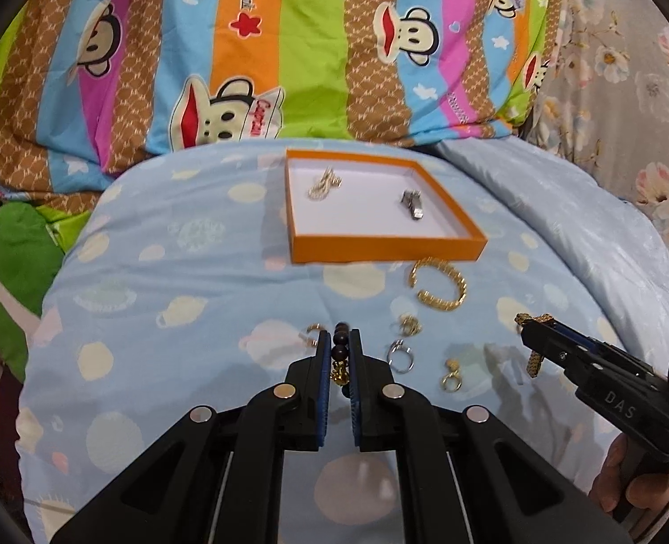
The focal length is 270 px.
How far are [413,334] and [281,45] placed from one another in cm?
56.0

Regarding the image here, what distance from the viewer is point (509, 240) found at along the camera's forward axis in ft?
1.09

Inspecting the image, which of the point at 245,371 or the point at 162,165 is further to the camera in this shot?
the point at 162,165

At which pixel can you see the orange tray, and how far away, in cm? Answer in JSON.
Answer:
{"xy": [383, 249], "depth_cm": 24.6}

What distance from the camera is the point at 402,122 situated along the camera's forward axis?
50.7 centimetres

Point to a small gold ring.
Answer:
(409, 325)

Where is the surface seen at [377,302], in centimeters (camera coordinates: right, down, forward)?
(3.5, 2.6, 22.3)

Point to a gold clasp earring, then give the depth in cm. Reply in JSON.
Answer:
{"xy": [452, 374], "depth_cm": 18.0}

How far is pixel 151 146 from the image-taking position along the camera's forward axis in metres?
0.37

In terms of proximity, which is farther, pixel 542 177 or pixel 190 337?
pixel 542 177

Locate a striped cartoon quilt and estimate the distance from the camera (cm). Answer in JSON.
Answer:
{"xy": [294, 67], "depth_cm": 42.2}

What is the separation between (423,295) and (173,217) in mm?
271

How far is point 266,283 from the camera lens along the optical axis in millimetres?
222

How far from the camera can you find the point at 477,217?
0.36 meters

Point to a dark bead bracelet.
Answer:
(340, 356)

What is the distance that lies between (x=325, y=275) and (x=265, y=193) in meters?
0.15

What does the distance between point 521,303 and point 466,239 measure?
9.6cm

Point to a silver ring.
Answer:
(401, 356)

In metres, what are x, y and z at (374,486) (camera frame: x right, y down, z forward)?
(0.023, 0.127, 0.124)

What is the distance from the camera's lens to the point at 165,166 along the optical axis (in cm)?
35.0

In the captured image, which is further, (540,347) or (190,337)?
(190,337)

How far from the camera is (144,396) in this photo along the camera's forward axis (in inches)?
5.36

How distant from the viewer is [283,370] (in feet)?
0.56
